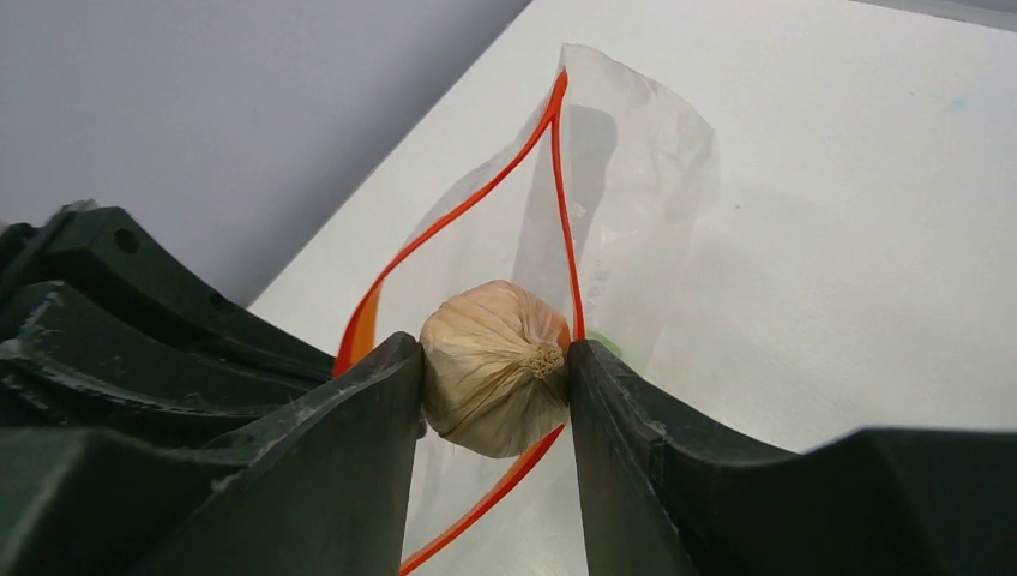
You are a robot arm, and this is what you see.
> Can I get the width of the pale garlic bulb (inches)?
1.4
> Give me the range from the camera to the pale garlic bulb. (Unit: inches)
4.9
